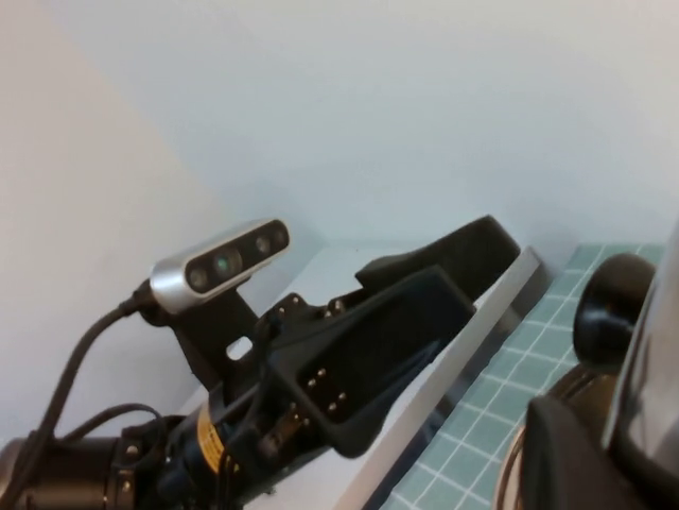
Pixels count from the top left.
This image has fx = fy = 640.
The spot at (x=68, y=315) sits 46.9 inches from the camera.
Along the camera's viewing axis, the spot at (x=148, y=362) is 49.1 inches out.
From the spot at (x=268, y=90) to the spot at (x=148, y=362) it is 23.3 inches.
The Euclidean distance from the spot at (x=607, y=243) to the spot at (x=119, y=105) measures 35.8 inches.
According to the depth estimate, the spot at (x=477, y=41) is 26.0 inches from the camera.
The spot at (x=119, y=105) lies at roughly 48.4 inches from the camera.
